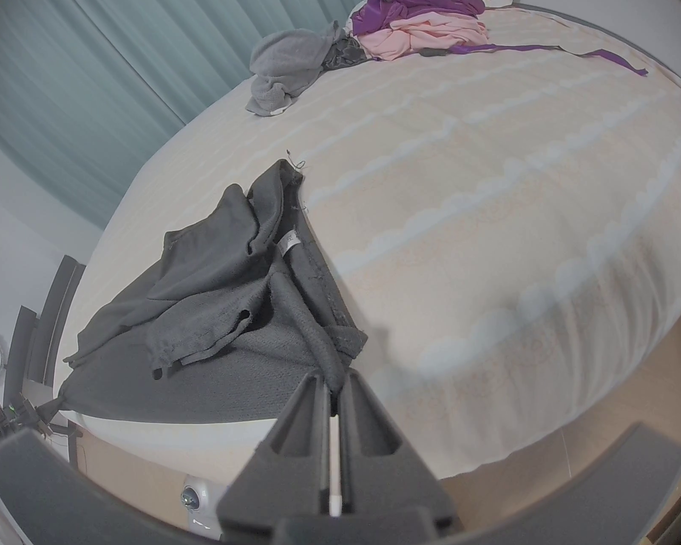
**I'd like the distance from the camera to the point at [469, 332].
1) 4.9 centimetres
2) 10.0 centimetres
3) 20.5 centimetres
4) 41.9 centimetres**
2

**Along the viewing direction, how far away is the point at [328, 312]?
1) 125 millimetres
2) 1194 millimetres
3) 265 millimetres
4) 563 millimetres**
1

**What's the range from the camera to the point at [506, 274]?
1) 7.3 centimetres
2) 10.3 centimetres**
2

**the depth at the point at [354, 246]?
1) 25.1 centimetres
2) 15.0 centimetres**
2

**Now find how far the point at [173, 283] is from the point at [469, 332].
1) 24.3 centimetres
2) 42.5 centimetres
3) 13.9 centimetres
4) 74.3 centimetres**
1

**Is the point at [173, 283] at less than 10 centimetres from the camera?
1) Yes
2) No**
2

